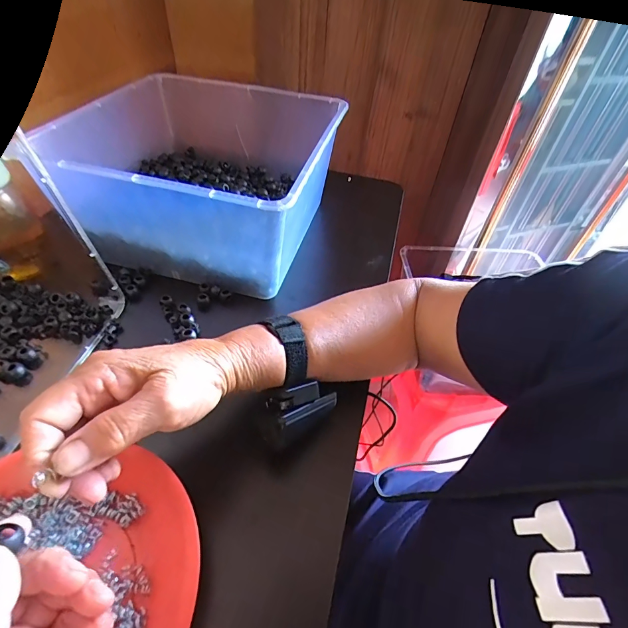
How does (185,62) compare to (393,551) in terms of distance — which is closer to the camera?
(393,551)

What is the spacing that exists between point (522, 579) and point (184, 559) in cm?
20.4

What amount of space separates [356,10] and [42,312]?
592 millimetres

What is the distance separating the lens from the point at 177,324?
0.402 m

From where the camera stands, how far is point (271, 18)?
586 millimetres

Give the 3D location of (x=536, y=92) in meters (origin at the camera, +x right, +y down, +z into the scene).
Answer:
(0.379, -0.378, 0.633)

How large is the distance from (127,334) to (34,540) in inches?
8.93

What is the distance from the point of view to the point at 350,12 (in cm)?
55.4

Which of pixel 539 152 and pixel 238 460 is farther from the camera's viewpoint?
pixel 539 152

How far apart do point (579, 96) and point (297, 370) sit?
2.328ft

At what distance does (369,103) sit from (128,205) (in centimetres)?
49.3

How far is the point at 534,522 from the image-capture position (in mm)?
183

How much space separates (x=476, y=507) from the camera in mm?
215

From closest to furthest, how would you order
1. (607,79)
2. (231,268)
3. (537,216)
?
(231,268)
(607,79)
(537,216)

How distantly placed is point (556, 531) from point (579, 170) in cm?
86.6

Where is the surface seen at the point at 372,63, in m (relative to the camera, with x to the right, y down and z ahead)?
(0.097, -0.412, 0.609)

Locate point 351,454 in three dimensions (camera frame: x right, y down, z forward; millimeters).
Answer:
(36, 133, 351)

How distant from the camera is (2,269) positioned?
415 millimetres

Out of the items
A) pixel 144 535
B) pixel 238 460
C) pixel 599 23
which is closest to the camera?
pixel 144 535

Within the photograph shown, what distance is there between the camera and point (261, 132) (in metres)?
0.575

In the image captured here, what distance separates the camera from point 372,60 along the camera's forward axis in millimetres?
604

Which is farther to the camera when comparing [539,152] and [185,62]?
[185,62]

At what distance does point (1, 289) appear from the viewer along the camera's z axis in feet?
1.301
